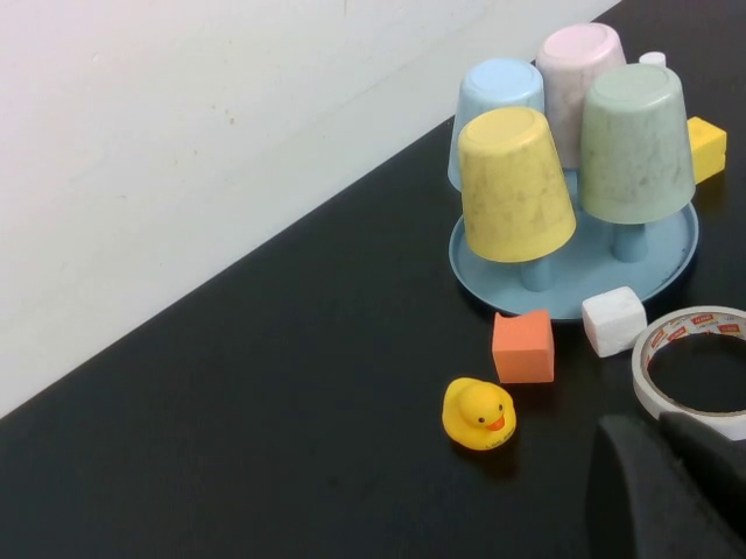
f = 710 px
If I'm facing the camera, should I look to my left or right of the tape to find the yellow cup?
right
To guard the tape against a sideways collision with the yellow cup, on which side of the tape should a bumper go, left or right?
left
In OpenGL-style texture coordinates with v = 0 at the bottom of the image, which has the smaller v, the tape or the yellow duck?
the yellow duck
